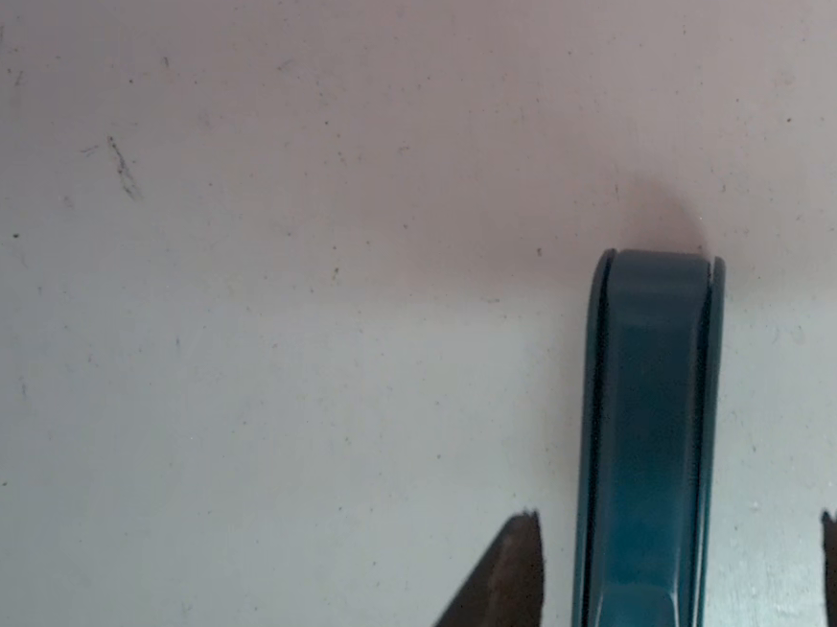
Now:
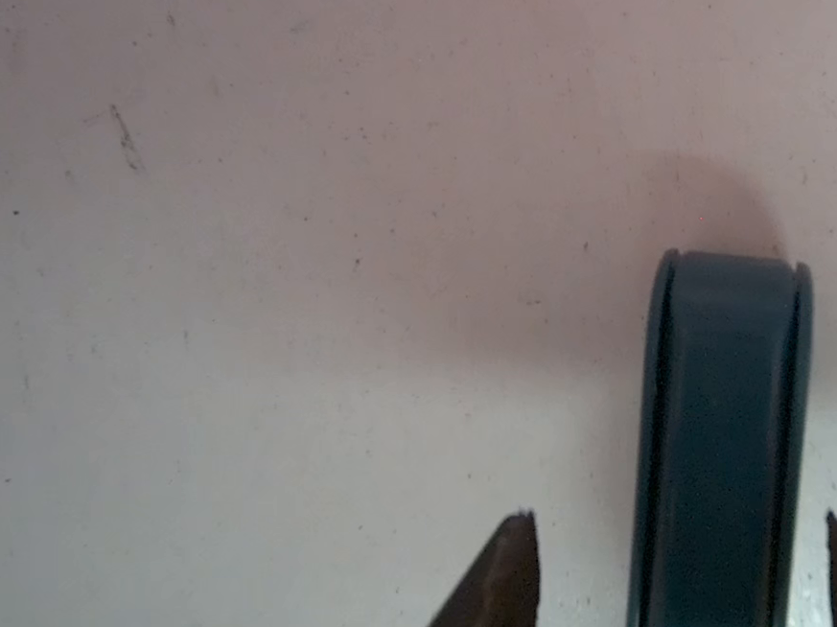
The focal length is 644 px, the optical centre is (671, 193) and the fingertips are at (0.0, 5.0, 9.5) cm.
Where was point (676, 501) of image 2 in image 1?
[614, 455]
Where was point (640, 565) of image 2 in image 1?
[586, 509]
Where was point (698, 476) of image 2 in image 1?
[631, 434]
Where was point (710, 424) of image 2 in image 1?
[641, 393]
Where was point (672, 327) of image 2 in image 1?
[608, 317]
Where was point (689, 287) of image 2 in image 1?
[625, 281]
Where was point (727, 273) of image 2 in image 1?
[656, 268]
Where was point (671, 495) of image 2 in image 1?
[610, 450]
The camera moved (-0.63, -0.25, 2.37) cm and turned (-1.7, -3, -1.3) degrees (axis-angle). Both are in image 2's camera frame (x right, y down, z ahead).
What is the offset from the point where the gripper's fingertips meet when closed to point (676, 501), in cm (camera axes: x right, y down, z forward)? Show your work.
Match in image 1: (614, 455)
Lens distortion: small
Corrected for the turn = (614, 455) rotated by (1.7, 3, 1.3) degrees = (643, 431)
Disparity in y = 431 - 501 = -70 px
Pixels from centre = 431 - 193 = 238 px
Depth = (focal length · move down - pixels from centre · move ahead) / disparity = (644 · (-0.25) - 238 · 2.37) / (-70) = (-161 - 564.06) / (-70) = -725.06 / (-70) = 10.4 cm
Right of the camera ≈ 0.1 cm
Down from the camera ≈ 4.7 cm
From the fingertips = (right, down, depth) - fingertips = (0.1, 4.7, 10.4) - (0.0, 5.0, 9.5) = (0.1, -0.3, 0.9) cm
If I closed now, would that point be between the fingertips? maybe
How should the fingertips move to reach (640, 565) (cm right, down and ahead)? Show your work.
Match in image 1: (586, 509)
Lens distortion: small
Corrected for the turn = (586, 509) rotated by (1.7, 3, 1.3) degrees = (614, 482)
Disparity in y = 482 - 565 = -83 px
Pixels from centre = 482 - 193 = 289 px
Depth = (focal length · move down - pixels from centre · move ahead) / disparity = (644 · (-0.25) - 289 · 2.37) / (-83) = (-161 - 684.93) / (-83) = -845.93 / (-83) = 10.2 cm
Right of the camera ≈ -0.5 cm
Down from the camera ≈ 5.5 cm
From the fingertips = (right, down, depth) - fingertips = (-0.5, 5.5, 10.2) - (0.0, 5.0, 9.5) = (-0.5, 0.5, 0.7) cm
If I closed now, would that point be between the fingertips? yes
